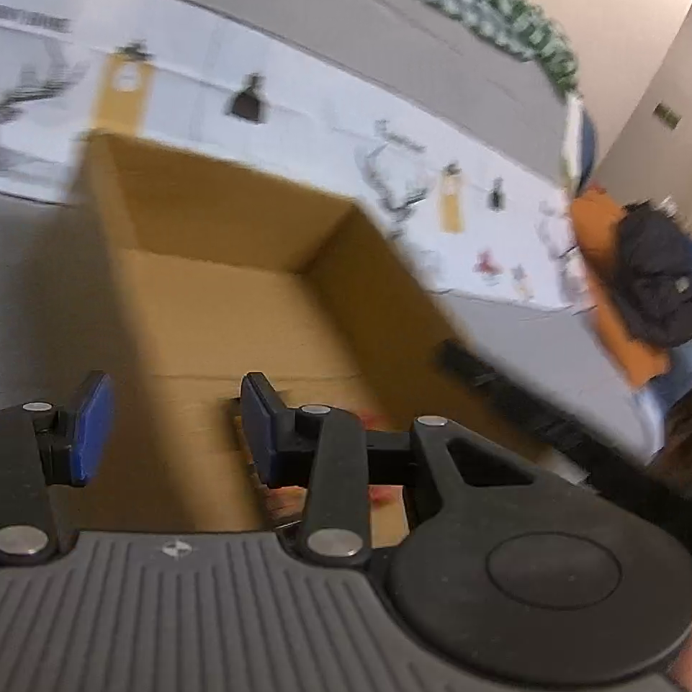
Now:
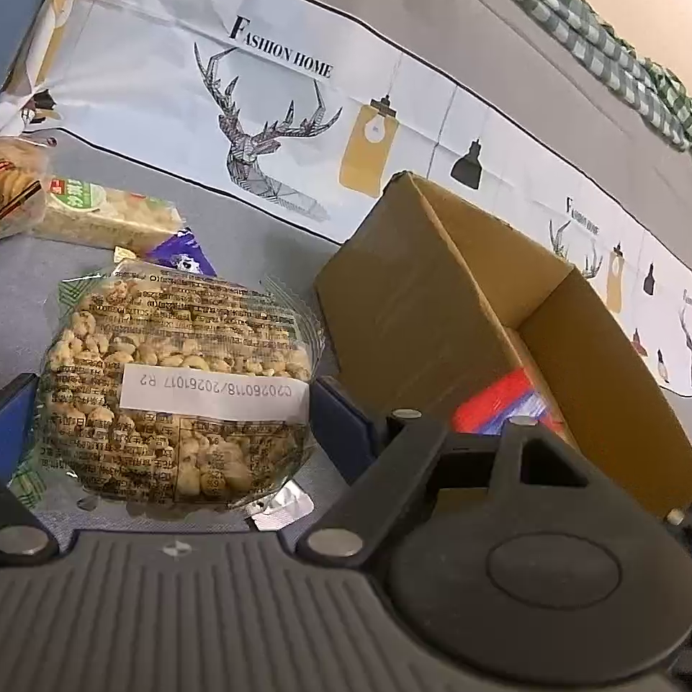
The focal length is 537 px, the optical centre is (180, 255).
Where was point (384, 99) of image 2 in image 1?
[137, 45]
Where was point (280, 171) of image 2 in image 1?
[21, 139]
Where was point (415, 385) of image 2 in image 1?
[88, 376]
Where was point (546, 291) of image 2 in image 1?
[323, 233]
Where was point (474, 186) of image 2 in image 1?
[259, 121]
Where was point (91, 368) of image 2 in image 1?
out of view
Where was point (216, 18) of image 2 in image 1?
out of view
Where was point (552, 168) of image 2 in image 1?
[357, 92]
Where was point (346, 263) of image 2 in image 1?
[52, 236]
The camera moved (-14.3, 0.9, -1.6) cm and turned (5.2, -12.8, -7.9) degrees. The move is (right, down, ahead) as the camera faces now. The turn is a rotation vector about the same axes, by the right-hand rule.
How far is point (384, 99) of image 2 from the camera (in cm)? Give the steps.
Match in image 1: (137, 45)
Lens distortion: too large to triangulate
Estimated depth: about 61.4 cm
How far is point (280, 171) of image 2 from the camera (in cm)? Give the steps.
Match in image 1: (21, 139)
Lens distortion: too large to triangulate
Estimated depth: about 59.5 cm
